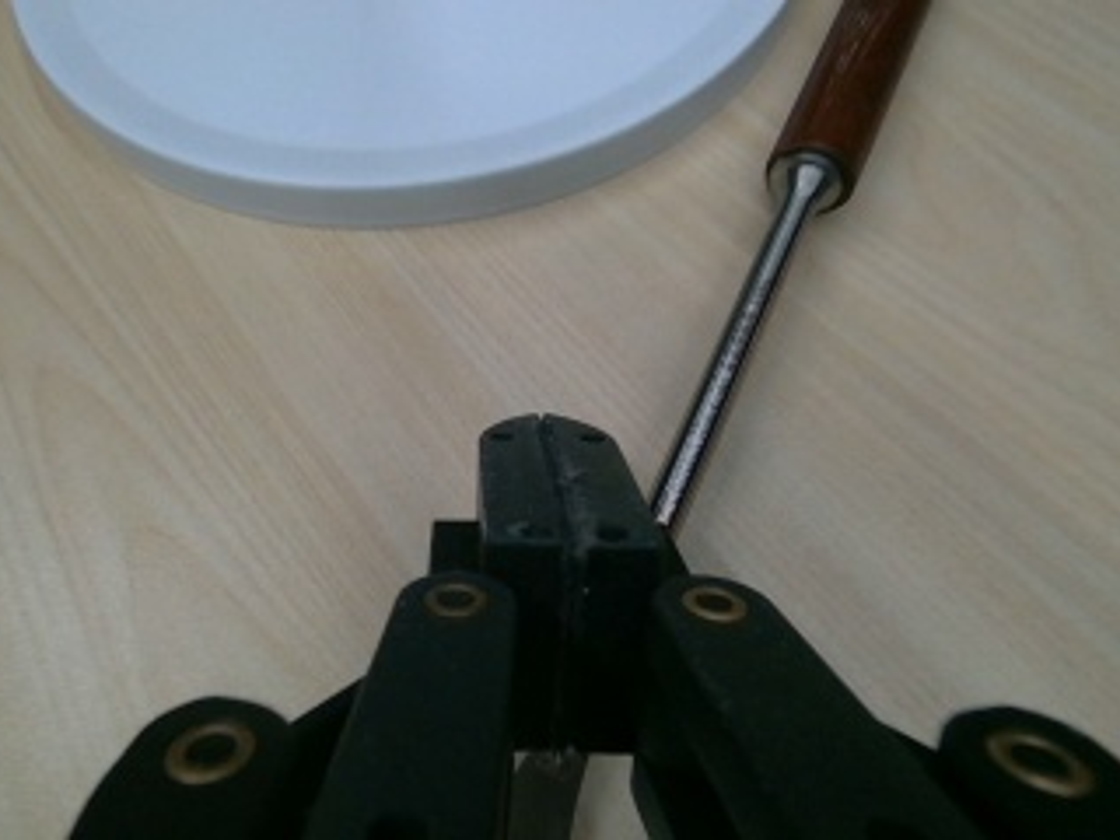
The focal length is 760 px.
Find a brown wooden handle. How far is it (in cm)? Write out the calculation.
Position in the image: (834, 120)
Endpoints: (809, 75), (883, 107)
Apparent size = sqrt((883 - 809)^2 + (107 - 75)^2) = 81 px
True size: about 1.6 cm
Distance from the camera = focal length * true size / apparent size = 760 * 1.6 / 81 = 15.0 cm
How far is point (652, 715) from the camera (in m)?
0.072
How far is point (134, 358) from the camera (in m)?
0.156
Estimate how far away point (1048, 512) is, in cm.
13.1
